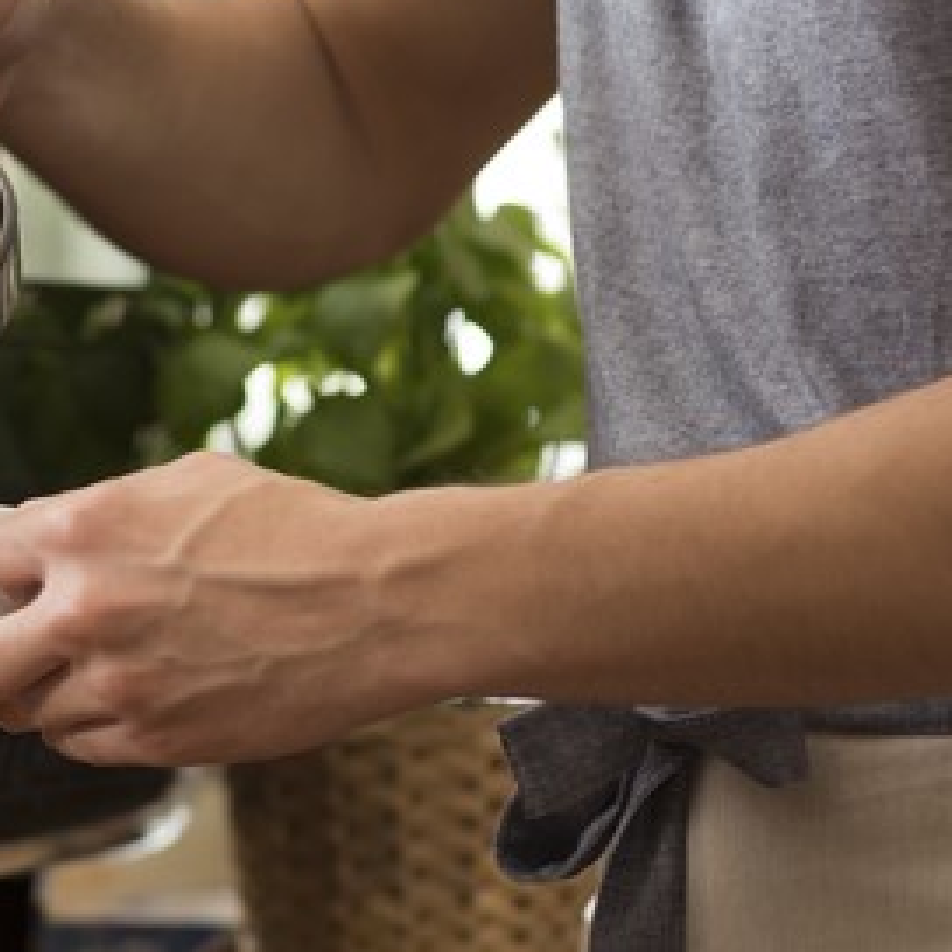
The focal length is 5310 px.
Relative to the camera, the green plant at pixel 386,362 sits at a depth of 233 centimeters.
